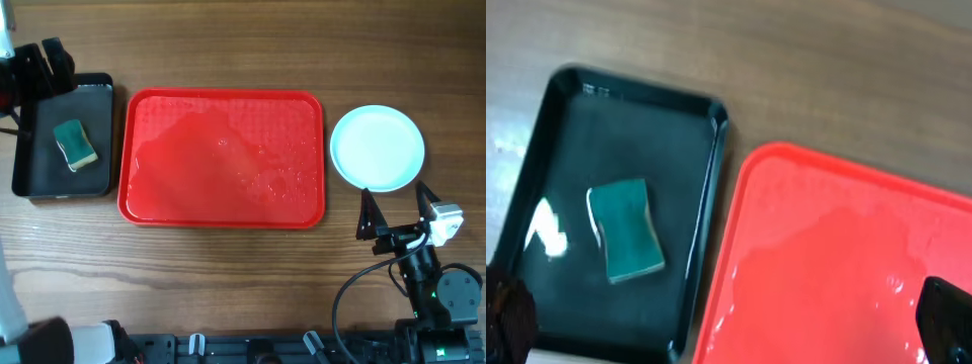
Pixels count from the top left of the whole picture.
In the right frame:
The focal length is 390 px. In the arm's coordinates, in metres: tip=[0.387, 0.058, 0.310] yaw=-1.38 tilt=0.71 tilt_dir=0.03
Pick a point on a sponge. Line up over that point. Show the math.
Sponge: at (626, 230)
Spot straight below the gripper: (679, 267)
Error right in the image ~ -0.054 m
Error up in the image ~ 0.034 m
Image right, in the arm's axes = (cos(yaw), sin(yaw)) = (cos(-1.38), sin(-1.38)) = (0.190, -0.982)
Image up, in the arm's axes = (-sin(yaw), cos(yaw)) = (0.982, 0.190)
Move = error right * image right + error up * image up = -0.054 * (0.190, -0.982) + 0.034 * (0.982, 0.190) = (0.023, 0.059) m
Goal = tip + move = (0.387, 0.058) + (0.023, 0.059) = (0.410, 0.117) m
Distance to move = sqrt(0.023**2 + 0.059**2) = 0.063 m
Lined up before the move (within 0.02 m)? 0.063 >= 0.02, so no
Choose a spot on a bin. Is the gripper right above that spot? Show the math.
Bin: at (570, 148)
Spot straight below the gripper: (679, 267)
Error right in the image ~ -0.120 m
Error up in the image ~ 0.120 m
Image right, in the arm's axes = (cos(yaw), sin(yaw)) = (cos(-1.38), sin(-1.38)) = (0.190, -0.982)
Image up, in the arm's axes = (-sin(yaw), cos(yaw)) = (0.982, 0.190)
Move = error right * image right + error up * image up = -0.120 * (0.190, -0.982) + 0.120 * (0.982, 0.190) = (0.095, 0.141) m
Goal = tip + move = (0.387, 0.058) + (0.095, 0.141) = (0.482, 0.199) m
Distance to move = sqrt(0.095**2 + 0.141**2) = 0.170 m
Lined up (within 0.02 m)? 0.170 >= 0.02, so no
